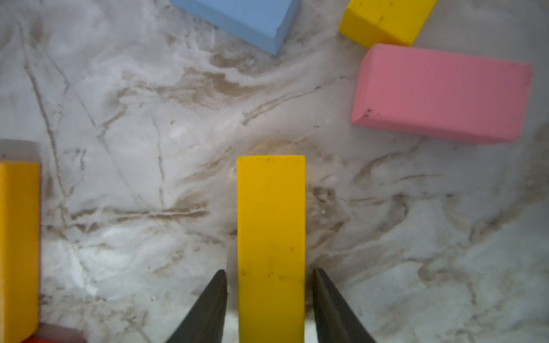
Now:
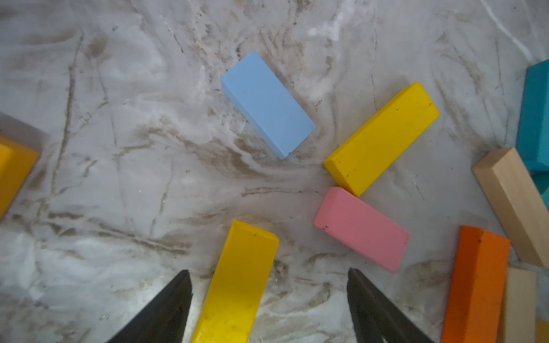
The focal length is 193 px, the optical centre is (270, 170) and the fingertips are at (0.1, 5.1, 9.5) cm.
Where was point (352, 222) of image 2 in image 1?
[413, 85]
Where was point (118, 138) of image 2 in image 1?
[93, 117]
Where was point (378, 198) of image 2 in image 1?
[448, 44]
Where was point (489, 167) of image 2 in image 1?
out of view
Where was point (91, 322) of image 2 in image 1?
[145, 305]
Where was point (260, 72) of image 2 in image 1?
out of view
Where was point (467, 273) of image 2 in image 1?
out of view
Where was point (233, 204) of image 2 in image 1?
[236, 139]
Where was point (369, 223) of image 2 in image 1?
[444, 76]
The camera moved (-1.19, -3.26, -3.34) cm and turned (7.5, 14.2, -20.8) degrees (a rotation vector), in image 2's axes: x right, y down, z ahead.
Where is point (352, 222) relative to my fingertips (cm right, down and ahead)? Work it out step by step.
Match in image 1: (413, 85)
Lens distortion: small, but non-square pixels can throw off triangulation
Depth by eye ≈ 12.3 cm
Right of the camera ≈ 5.3 cm
Down from the camera ≈ 3.1 cm
Offset = (right, down, depth) − fingertips = (5.3, 3.1, 12.3) − (0.1, 5.1, 9.5) = (5.2, -2.0, 2.8) cm
Between the fingers? no
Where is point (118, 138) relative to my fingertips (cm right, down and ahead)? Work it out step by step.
Match in image 1: (93, 117)
Lens distortion: small
With the camera's turn undone = (93, 117) rotated by (-7.5, -14.2, 20.8) degrees = (32, 49)
Parallax in y = 49 − 138 = -89 px
Pixels from centre = 49 − 170 = -121 px
Depth = (focal length × move down − pixels from centre × move ahead) ÷ parallax = (193 × (-3.26) − (-121) × (-3.34)) ÷ (-89) = (-629.18 − 404.14) ÷ (-89) = -1033.32 ÷ (-89) = 11.6 cm
Right of the camera = (x − centre x) × depth ÷ focal length = (118 − 270) × 11.6 ÷ 193 = -9.1 cm
Down from the camera = (y − centre y) × depth ÷ focal length = (138 − 170) × 11.6 ÷ 193 = -1.9 cm
Offset = (right, down, depth) − fingertips = (-9.1, -1.9, 11.6) − (0.1, 5.1, 9.5) = (-9.2, -7.0, 2.1) cm
Between the fingers? no
